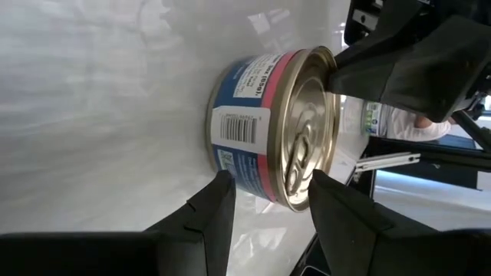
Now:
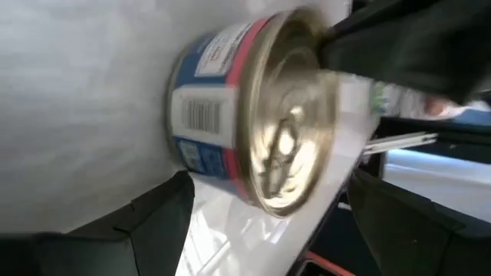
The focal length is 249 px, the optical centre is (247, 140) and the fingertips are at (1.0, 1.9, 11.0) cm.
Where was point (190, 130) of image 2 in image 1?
[228, 141]
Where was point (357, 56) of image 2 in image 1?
[356, 83]
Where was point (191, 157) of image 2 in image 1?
[227, 162]
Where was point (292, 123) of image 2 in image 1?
[305, 136]
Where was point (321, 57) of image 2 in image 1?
[327, 84]
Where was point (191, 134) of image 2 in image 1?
[229, 144]
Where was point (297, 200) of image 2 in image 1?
[307, 199]
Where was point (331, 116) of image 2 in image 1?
[333, 132]
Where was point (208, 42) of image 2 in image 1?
[243, 70]
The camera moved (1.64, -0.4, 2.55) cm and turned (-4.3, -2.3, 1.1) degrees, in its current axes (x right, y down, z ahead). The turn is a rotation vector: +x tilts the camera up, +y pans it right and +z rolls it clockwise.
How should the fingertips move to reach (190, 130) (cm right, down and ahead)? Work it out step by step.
In image 1: (228, 141)
Lens distortion: small
Without the rotation = (228, 141) rotated by (4.3, 2.3, -1.1) degrees = (238, 123)
Disparity in x = 238 - 190 = 48 px
Pixels from centre = 238 - 247 = -9 px
Depth = (focal length · move right - pixels from centre · move ahead) / disparity = (249 · 1.64 - (-9) · 2.55) / 48 = (408.36 - (-22.95)) / 48 = 431.31 / 48 = 9.0 cm
Right of the camera = (x - centre x) · depth / focal length = (190 - 247) · 9.0 / 249 = -2.1 cm
Down from the camera = (y - centre y) · depth / focal length = (130 - 140) · 9.0 / 249 = -0.4 cm
Offset = (right, down, depth) - fingertips = (-2.1, -0.4, 9.0) - (1.0, 1.9, 11.0) = (-3.1, -2.3, -2.0) cm
Between the fingers? no
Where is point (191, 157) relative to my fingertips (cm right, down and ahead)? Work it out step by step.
In image 1: (227, 162)
Lens distortion: small
Without the rotation = (227, 162) rotated by (4.3, 2.3, -1.1) degrees = (237, 144)
Disparity in x = 237 - 191 = 46 px
Pixels from centre = 237 - 247 = -10 px
Depth = (focal length · move right - pixels from centre · move ahead) / disparity = (249 · 1.64 - (-10) · 2.55) / 46 = (408.36 - (-25.5)) / 46 = 433.86 / 46 = 9.4 cm
Right of the camera = (x - centre x) · depth / focal length = (191 - 247) · 9.4 / 249 = -2.1 cm
Down from the camera = (y - centre y) · depth / focal length = (157 - 140) · 9.4 / 249 = 0.6 cm
Offset = (right, down, depth) - fingertips = (-2.1, 0.6, 9.4) - (1.0, 1.9, 11.0) = (-3.1, -1.3, -1.6) cm
Between the fingers? maybe
